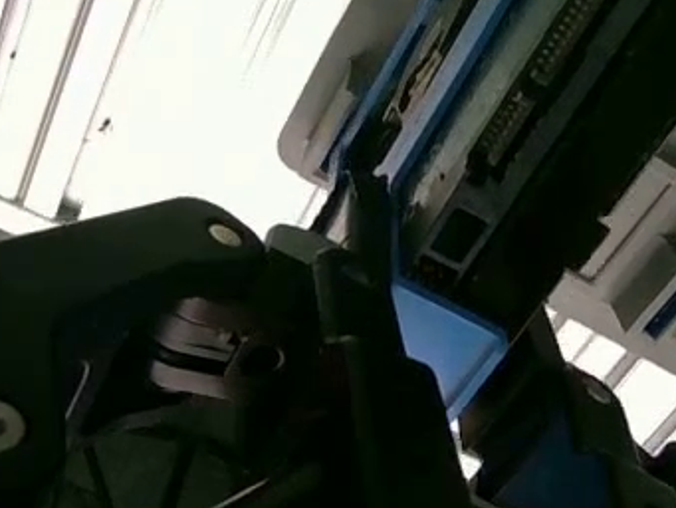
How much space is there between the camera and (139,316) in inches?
3.70

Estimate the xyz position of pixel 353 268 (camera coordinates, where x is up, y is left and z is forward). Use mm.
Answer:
(-2, -2, 115)

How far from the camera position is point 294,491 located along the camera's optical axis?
0.264 feet

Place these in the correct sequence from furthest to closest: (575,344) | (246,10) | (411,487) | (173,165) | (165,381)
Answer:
1. (575,344)
2. (173,165)
3. (246,10)
4. (165,381)
5. (411,487)

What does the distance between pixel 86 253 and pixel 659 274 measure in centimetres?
25.7

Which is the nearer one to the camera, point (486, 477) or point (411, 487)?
point (411, 487)

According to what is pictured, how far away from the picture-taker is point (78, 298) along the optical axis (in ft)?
0.28

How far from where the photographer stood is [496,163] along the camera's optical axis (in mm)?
115

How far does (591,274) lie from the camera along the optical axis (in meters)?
0.30

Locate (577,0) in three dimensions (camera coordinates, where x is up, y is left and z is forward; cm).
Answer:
(3.4, -3.2, 10.5)

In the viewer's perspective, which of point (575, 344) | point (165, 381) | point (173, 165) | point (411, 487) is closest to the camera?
point (411, 487)

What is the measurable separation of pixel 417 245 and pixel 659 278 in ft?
0.69

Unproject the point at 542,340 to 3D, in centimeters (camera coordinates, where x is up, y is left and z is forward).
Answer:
(-1.5, -3.6, 13.5)

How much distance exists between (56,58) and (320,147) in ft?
0.33

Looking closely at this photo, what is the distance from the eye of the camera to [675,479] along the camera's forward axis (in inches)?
4.31

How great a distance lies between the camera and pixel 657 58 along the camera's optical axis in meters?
0.10

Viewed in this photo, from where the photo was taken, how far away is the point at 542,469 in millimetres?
113

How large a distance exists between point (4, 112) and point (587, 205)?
0.26m

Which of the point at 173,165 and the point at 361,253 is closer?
the point at 361,253

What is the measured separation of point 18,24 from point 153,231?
0.22 m

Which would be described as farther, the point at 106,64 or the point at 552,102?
the point at 106,64

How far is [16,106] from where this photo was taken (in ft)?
1.00

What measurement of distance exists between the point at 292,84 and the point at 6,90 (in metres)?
0.11
